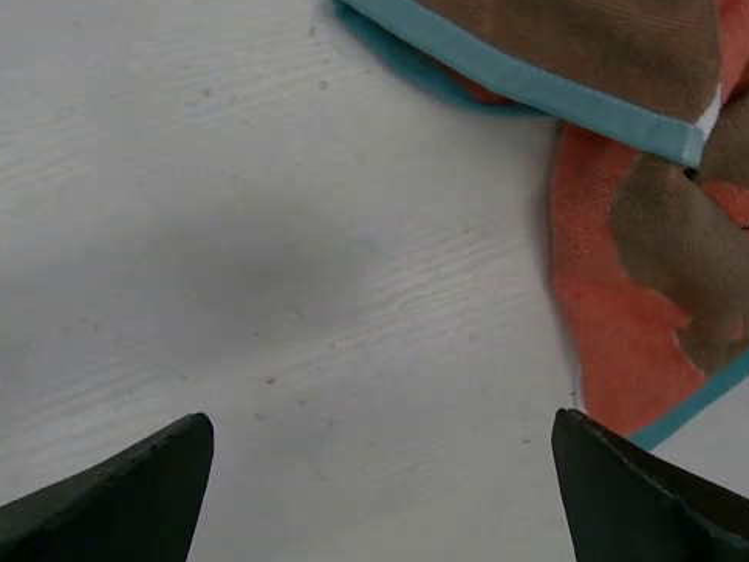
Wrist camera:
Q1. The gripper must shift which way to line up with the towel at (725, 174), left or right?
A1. Right

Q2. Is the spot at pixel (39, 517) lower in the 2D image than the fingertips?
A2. Yes

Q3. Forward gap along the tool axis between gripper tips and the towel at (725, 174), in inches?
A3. 4.8 inches

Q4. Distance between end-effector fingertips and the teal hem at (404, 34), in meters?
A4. 0.134 meters

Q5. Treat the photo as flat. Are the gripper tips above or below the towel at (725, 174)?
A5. Below

